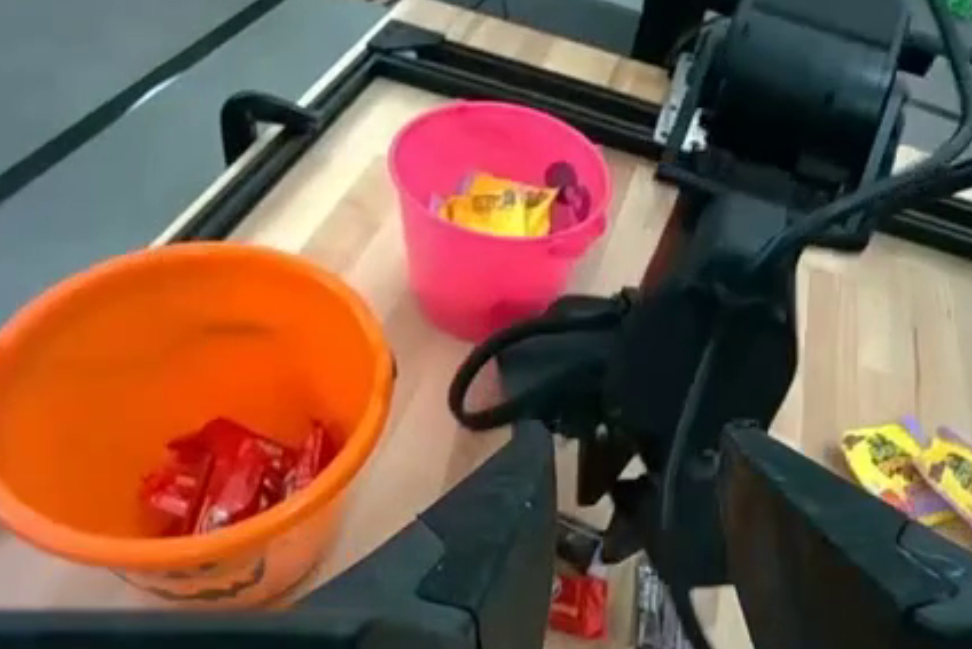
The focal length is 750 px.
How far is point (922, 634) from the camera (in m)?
0.055
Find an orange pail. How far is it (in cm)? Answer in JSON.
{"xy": [177, 365], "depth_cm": 39.0}
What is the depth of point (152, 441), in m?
0.391
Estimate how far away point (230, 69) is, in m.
2.105
